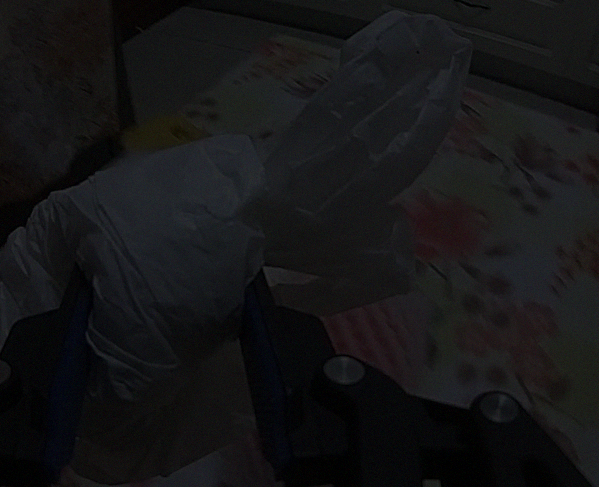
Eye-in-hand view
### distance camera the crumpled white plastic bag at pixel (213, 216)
102 millimetres.

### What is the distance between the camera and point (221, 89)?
474 millimetres.

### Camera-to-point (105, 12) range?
627 millimetres.

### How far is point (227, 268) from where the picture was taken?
101 millimetres.

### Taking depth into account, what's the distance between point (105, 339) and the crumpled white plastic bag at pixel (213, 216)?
32 millimetres.

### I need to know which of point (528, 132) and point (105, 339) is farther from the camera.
Point (528, 132).

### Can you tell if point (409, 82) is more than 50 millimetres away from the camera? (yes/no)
Yes.

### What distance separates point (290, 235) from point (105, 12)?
653 millimetres.

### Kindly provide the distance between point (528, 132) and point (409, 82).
390 millimetres.

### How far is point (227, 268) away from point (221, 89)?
406 millimetres.

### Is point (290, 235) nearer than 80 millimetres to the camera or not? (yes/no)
No.

